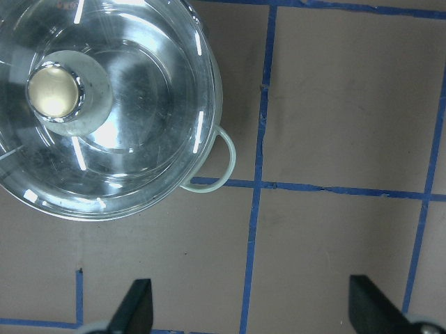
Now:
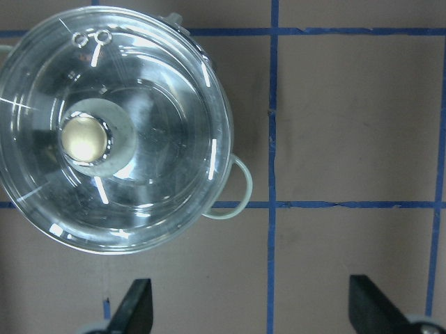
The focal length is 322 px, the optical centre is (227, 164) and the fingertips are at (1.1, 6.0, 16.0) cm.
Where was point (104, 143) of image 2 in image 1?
[76, 99]
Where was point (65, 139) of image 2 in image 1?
[33, 91]
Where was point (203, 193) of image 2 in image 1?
[182, 163]
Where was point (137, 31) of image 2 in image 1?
out of view
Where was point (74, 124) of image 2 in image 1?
[43, 74]
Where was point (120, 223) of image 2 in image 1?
[96, 191]
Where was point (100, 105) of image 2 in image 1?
[75, 58]
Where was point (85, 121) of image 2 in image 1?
[56, 72]
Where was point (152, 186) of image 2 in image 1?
[132, 155]
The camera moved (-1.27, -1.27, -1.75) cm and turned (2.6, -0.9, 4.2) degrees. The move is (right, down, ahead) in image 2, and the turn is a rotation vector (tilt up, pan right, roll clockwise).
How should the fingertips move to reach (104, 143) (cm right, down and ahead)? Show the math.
Same point in image 1: (76, 99)
Lens distortion: small
Corrected for the turn = (76, 99) rotated by (-2.6, 0.9, -4.2) degrees = (79, 125)
Shift in x = 79 - 104 = -25 px
Pixels from centre = 79 - 227 = -148 px
Depth = (focal length · move right - pixels from centre · move ahead) / shift = (322 · (-1.27) - (-148) · (-1.75)) / (-25) = (-408.94 - 259) / (-25) = -667.94 / (-25) = 26.7 cm
Right of the camera = (x - centre x) · depth / focal length = (104 - 227) · 26.7 / 322 = -10.2 cm
Down from the camera = (y - centre y) · depth / focal length = (143 - 164) · 26.7 / 322 = -1.7 cm
Offset = (right, down, depth) - fingertips = (-10.2, -1.7, 26.7) - (1.1, 6.0, 16.0) = (-11.3, -7.7, 10.7) cm
Between the fingers? no
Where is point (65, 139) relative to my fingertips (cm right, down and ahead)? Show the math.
Same point in image 1: (33, 91)
Lens distortion: small
Corrected for the turn = (33, 91) rotated by (-2.6, 0.9, -4.2) degrees = (37, 121)
Shift in x = 37 - 65 = -28 px
Pixels from centre = 37 - 227 = -190 px
Depth = (focal length · move right - pixels from centre · move ahead) / shift = (322 · (-1.27) - (-190) · (-1.75)) / (-28) = (-408.94 - 332.5) / (-28) = -741.44 / (-28) = 26.5 cm
Right of the camera = (x - centre x) · depth / focal length = (65 - 227) · 26.5 / 322 = -13.3 cm
Down from the camera = (y - centre y) · depth / focal length = (139 - 164) · 26.5 / 322 = -2.1 cm
Offset = (right, down, depth) - fingertips = (-13.3, -2.1, 26.5) - (1.1, 6.0, 16.0) = (-14.4, -8.1, 10.5) cm
Between the fingers? no
